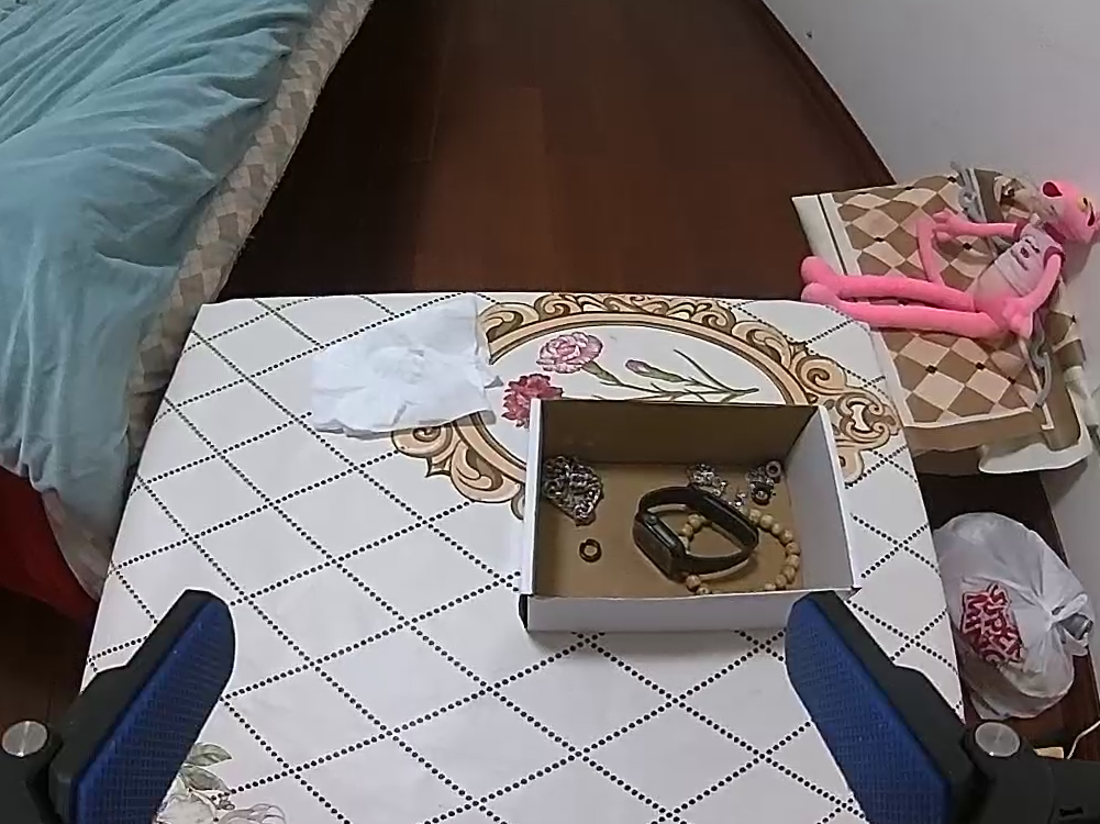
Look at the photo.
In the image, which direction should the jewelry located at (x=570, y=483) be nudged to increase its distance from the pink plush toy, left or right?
left
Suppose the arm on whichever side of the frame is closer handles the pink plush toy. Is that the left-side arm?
no
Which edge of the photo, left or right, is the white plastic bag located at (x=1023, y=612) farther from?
left
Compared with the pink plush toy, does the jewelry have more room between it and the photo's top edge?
yes
